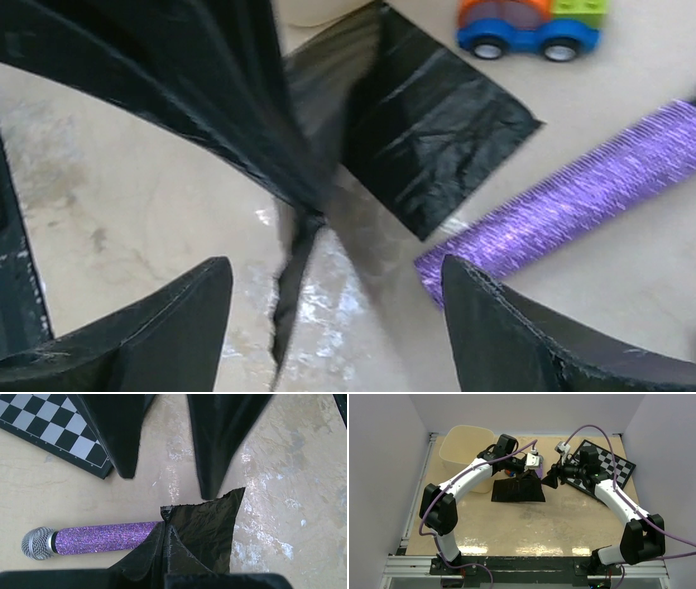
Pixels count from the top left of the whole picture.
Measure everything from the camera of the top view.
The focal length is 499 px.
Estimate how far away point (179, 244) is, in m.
0.407
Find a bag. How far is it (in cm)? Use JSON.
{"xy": [429, 124], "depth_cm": 36.6}
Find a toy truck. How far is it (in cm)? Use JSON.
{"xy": [537, 9], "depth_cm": 32.3}
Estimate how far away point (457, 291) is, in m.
0.130
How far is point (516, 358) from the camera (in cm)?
8.8
